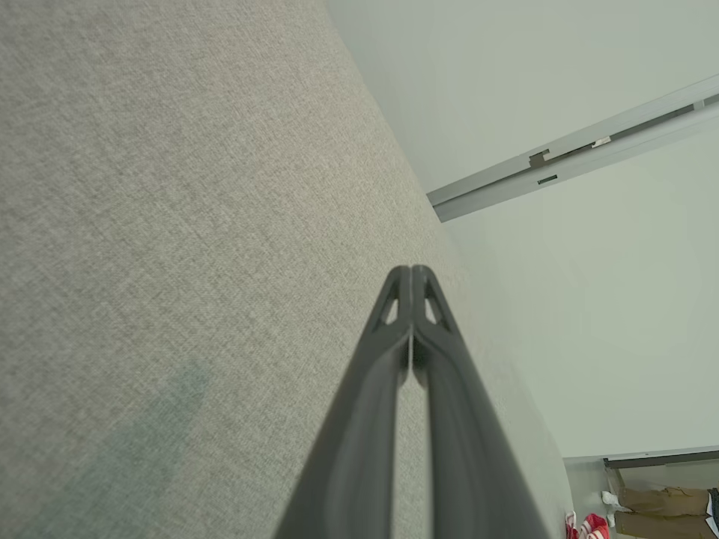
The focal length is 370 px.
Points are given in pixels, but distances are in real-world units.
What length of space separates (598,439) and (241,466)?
1215 mm

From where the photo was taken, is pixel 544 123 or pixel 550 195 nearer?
pixel 544 123

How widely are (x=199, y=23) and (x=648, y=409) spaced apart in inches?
46.87

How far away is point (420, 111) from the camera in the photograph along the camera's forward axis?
0.62 m

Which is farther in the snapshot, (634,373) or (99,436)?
(634,373)

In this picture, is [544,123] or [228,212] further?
[544,123]

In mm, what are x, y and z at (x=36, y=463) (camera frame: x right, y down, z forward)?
(-91, 55, 109)

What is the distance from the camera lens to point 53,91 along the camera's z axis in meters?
0.13

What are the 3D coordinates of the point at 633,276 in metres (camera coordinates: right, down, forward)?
(0.555, 0.015, 0.679)

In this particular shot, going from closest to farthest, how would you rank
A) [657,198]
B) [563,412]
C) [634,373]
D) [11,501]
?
[11,501] → [657,198] → [634,373] → [563,412]

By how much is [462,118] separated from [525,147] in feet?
0.40

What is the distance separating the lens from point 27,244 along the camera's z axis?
0.389 feet

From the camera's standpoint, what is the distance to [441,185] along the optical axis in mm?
697

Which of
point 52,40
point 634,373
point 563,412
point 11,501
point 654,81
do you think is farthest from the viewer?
point 563,412

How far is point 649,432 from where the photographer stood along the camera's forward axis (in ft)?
3.04

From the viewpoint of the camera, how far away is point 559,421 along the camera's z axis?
1004mm

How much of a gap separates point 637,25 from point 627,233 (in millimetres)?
354

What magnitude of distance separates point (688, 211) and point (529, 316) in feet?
1.21

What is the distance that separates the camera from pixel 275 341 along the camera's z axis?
0.592 feet

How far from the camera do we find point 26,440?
0.11m

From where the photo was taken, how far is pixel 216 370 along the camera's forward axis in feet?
0.51

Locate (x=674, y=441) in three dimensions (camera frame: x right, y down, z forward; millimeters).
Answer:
(873, 483, 915)

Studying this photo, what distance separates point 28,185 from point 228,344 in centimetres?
8.7
